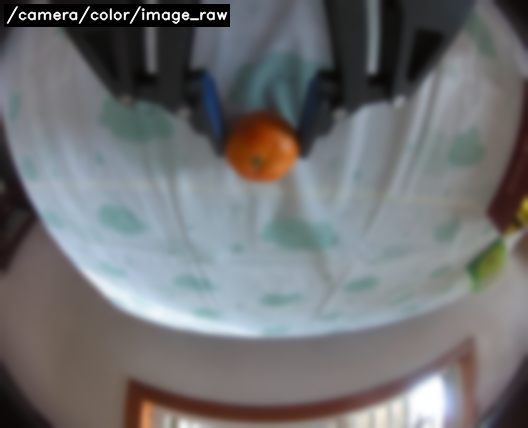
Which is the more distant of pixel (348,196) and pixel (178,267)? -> Pixel (178,267).
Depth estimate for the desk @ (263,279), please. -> ~23.3 cm.
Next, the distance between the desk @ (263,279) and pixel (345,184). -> ~15.1 cm.
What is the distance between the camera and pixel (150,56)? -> ~8.6 cm.
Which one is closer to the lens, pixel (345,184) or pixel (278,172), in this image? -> Pixel (278,172).
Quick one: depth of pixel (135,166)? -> ~13.6 cm.
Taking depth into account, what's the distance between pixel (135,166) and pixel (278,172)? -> ~11.4 cm.
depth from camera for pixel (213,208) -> ~16.2 cm.
